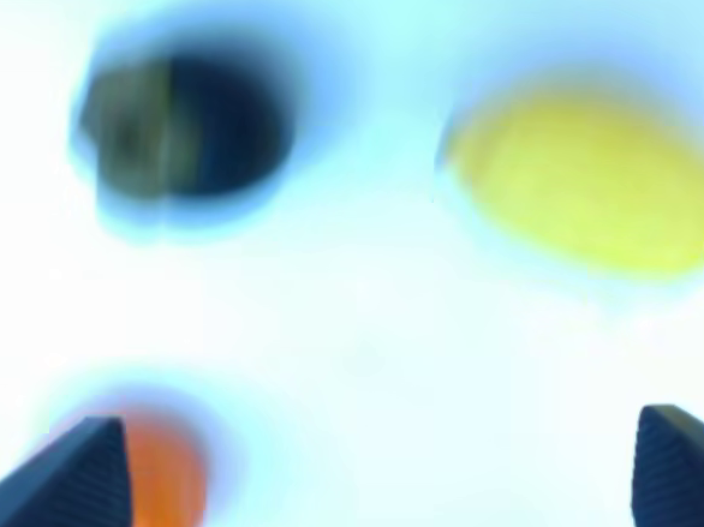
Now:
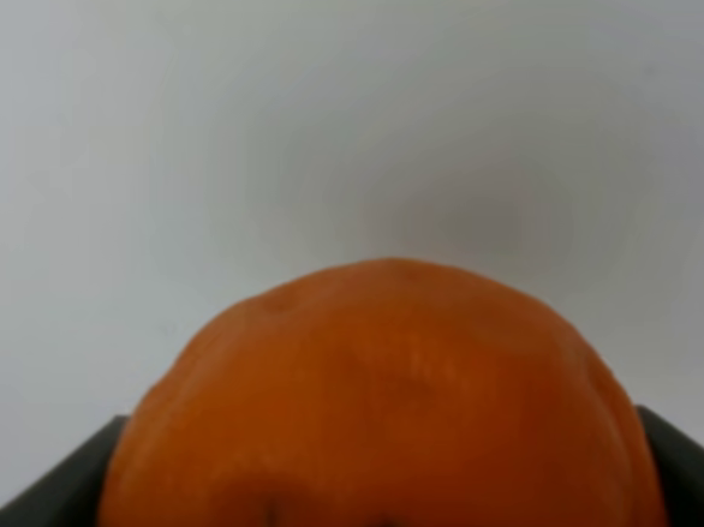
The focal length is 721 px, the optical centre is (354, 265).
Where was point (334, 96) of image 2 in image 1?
[40, 395]
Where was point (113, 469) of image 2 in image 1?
on the gripper
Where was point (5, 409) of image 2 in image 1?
out of view
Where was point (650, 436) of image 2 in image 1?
on the gripper
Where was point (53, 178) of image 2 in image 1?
out of view
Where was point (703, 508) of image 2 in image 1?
on the gripper
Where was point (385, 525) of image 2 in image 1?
out of view
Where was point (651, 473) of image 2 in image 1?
on the gripper
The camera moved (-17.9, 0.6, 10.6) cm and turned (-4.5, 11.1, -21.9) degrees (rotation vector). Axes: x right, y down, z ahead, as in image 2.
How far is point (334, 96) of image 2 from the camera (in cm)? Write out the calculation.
Match in image 1: (40, 395)
Lens distortion: small
With the camera's turn undone = (40, 395) rotated by (4.5, -11.1, 21.9) degrees = (-158, 182)
Disparity in x = -158 - 334 = -492 px
Pixels from centre = -158 - 354 = -512 px
Depth = (focal length * move right - pixels from centre * move ahead) / disparity = (721 * (-17.9) - (-512) * 10.6) / (-492) = (-12905.9 - (-5427.2)) / (-492) = -7478.7 / (-492) = 15.2 cm
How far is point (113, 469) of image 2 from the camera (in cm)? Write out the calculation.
Match in image 1: it moves with the camera, so can't triangulate
Depth by eye: about 8.9 cm
